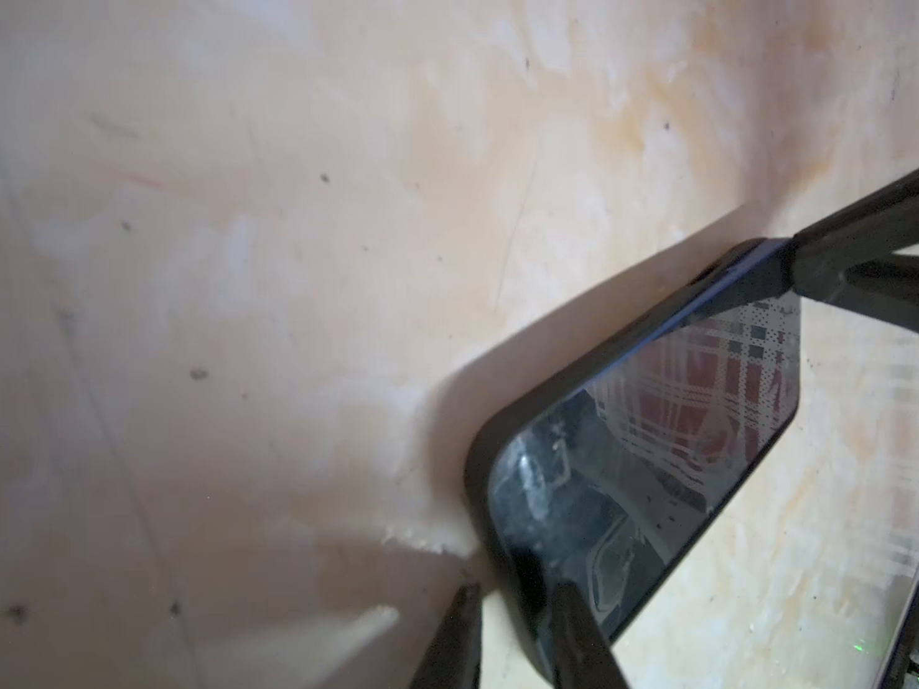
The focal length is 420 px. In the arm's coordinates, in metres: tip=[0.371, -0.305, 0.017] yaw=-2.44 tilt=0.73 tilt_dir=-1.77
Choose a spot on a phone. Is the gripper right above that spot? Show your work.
Phone: at (608, 464)
Going straight down, the gripper lands at: (512, 611)
Offset right in the image ≈ 0.028 m
Offset up in the image ≈ 0.027 m
Image right, in the arm's axes = (cos(yaw), sin(yaw)) = (cos(-2.44), sin(-2.44)) = (-0.764, -0.645)
Image up, in the arm's axes = (-sin(yaw), cos(yaw)) = (0.645, -0.764)
Move = offset right × image right + offset up × image up = 0.028 × (-0.764, -0.645) + 0.027 × (0.645, -0.764) = (-0.004, -0.039) m
Target = tip + move = (0.371, -0.305) + (-0.004, -0.039) = (0.367, -0.344) m
Distance to move = √((-0.004)² + (-0.039)²) = 0.039 m
Lined up (within 0.02 m)? 0.039 ≥ 0.02, so no
